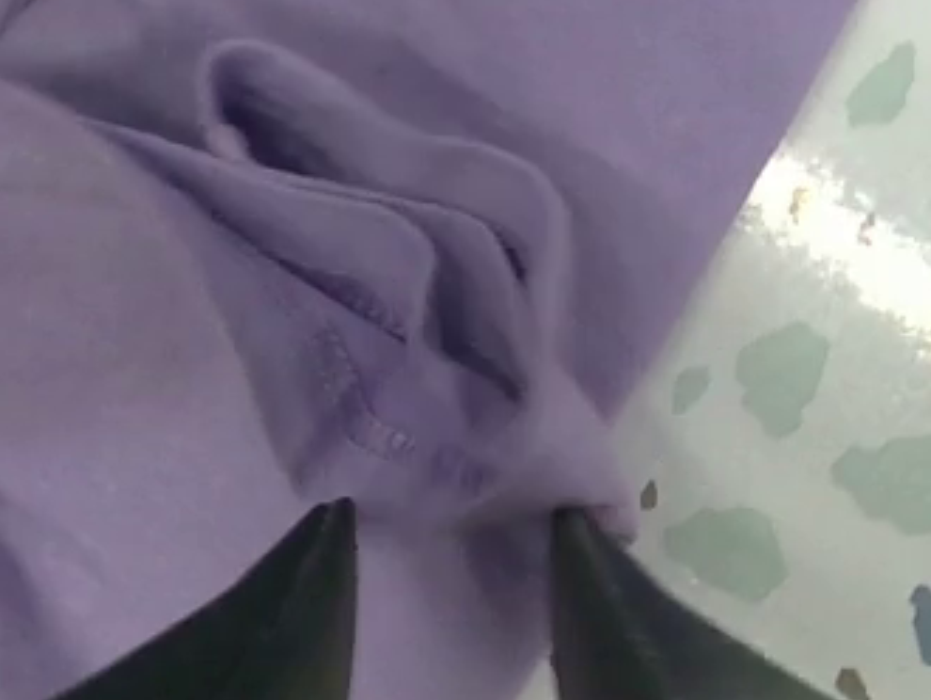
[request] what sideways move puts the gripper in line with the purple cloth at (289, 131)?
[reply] 2.5 cm to the left
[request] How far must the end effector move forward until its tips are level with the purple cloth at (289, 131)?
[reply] approximately 6.1 cm
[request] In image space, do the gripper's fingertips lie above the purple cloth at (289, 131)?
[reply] no
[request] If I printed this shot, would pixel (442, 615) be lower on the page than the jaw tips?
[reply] yes
